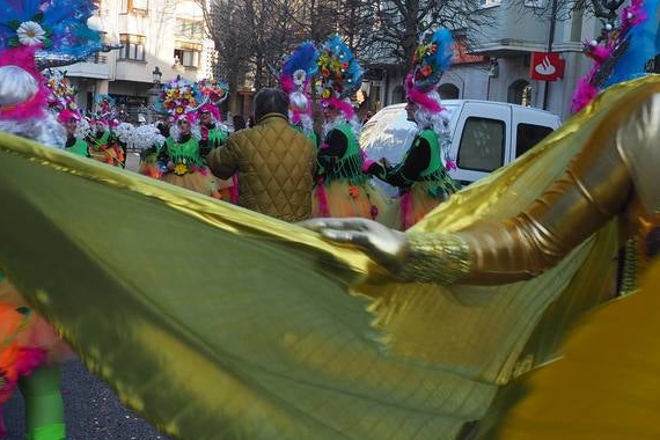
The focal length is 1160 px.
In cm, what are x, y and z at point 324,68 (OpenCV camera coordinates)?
(-4, -132, 1022)

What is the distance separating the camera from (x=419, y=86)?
32.9ft

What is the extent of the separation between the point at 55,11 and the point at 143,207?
4528mm

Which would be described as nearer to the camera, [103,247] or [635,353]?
[635,353]

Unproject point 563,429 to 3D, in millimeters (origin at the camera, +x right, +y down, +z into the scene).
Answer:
(278, 249, 1359)

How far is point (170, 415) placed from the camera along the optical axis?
1.97 m

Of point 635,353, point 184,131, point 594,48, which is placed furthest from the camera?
point 184,131

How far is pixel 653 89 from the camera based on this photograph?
83.0 inches

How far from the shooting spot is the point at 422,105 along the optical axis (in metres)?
10.1

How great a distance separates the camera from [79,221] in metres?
1.92

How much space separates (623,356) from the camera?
1.26 m

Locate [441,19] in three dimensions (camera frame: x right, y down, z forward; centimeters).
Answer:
(272, -486, 2804)

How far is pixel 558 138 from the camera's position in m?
2.26

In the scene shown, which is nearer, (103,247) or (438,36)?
(103,247)

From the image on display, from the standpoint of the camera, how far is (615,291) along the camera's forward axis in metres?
2.18

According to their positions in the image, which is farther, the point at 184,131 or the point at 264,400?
the point at 184,131

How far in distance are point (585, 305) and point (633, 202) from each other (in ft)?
0.93

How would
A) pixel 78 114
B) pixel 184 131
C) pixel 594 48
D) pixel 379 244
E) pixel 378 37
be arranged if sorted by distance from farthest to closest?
pixel 378 37, pixel 184 131, pixel 78 114, pixel 594 48, pixel 379 244

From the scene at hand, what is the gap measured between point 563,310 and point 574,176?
13.2 inches

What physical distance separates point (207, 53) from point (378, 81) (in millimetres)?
35649

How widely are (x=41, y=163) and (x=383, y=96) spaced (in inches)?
1698

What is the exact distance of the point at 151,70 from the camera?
7633 cm

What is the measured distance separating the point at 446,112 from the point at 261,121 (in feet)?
17.0
